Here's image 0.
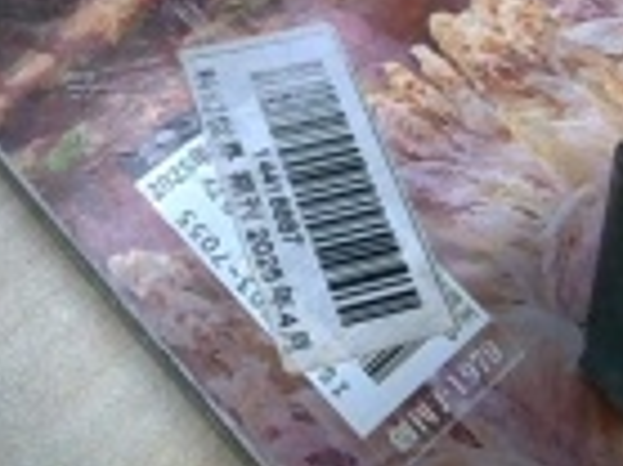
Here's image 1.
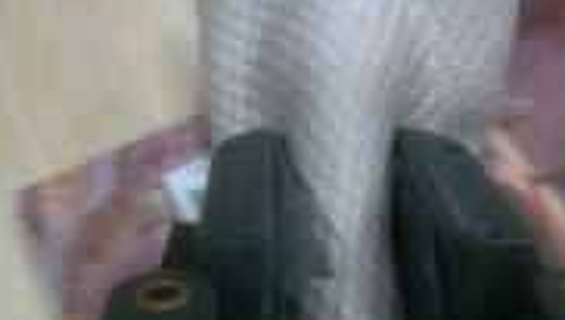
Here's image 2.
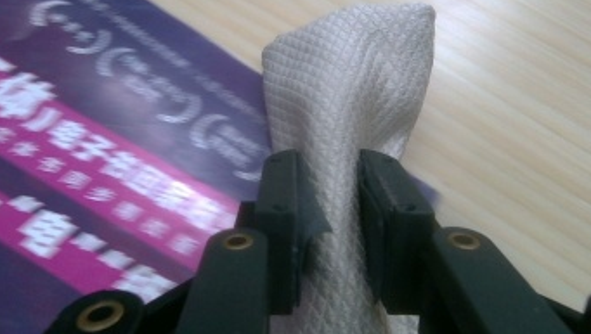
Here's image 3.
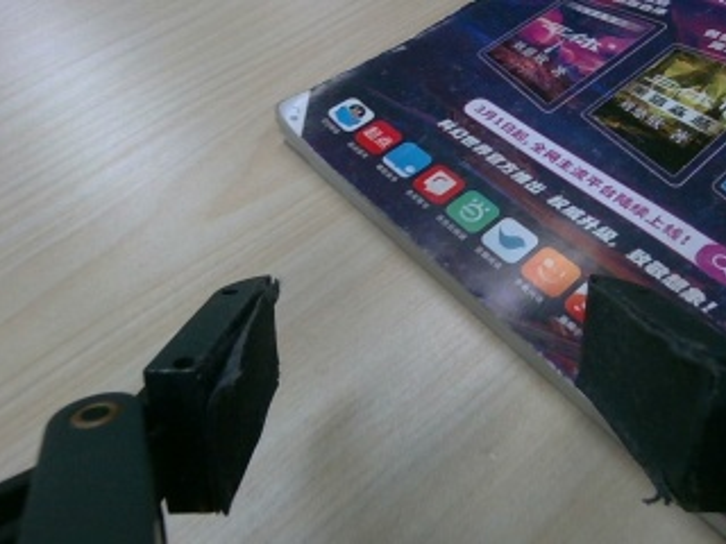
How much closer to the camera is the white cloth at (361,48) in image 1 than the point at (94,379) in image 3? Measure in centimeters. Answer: 5.8
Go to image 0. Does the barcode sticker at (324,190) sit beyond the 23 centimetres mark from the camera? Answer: No.
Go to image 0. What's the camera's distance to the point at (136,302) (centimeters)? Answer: 10.1
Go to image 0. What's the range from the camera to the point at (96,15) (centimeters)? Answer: 11.3
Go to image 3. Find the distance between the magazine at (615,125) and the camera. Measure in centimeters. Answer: 16.0
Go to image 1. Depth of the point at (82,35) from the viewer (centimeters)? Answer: 13.9
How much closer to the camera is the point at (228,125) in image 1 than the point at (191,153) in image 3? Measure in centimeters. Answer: 9.2
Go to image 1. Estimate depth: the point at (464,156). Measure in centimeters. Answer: 8.4
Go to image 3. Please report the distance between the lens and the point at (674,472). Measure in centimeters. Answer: 6.8
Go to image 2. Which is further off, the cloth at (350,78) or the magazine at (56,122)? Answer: magazine
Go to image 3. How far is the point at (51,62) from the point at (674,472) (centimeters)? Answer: 28.1
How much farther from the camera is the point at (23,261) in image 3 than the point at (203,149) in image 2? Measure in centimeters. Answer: 5.0
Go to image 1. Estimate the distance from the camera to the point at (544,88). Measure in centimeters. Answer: 12.8
